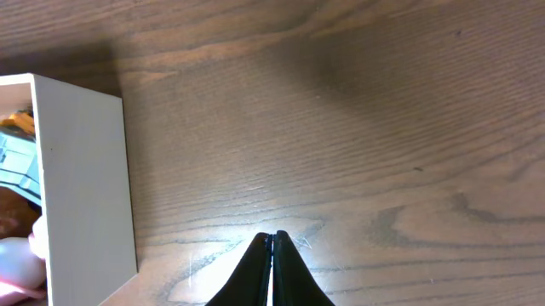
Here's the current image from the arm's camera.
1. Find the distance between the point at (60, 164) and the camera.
about 19.9 centimetres
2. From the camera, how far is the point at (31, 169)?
about 22.0 centimetres
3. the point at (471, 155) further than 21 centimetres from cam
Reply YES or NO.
YES
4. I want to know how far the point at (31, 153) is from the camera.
about 22.0 centimetres
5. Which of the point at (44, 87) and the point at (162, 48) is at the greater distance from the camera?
the point at (162, 48)
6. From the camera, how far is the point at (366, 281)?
about 27.0 centimetres
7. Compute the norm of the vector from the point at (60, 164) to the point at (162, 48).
about 14.9 centimetres
